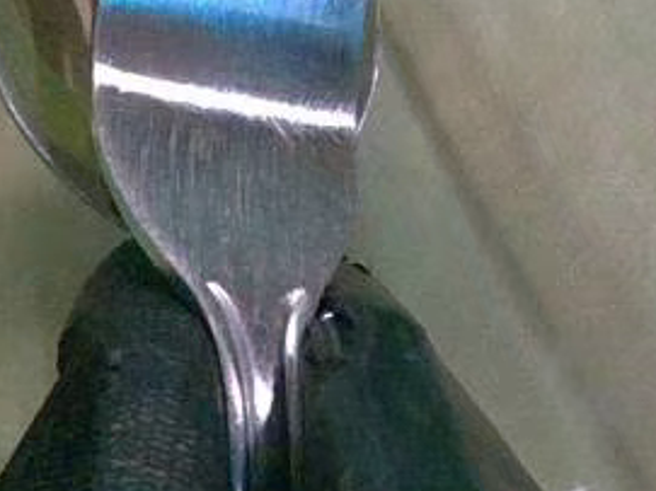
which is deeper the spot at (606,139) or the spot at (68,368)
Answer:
I think the spot at (606,139).
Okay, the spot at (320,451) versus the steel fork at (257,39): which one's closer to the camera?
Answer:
It looks like the spot at (320,451) is nearer.
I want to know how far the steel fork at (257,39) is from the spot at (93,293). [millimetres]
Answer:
About 30 millimetres, straight-line.
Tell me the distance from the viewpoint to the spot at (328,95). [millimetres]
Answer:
It's about 99 millimetres away.
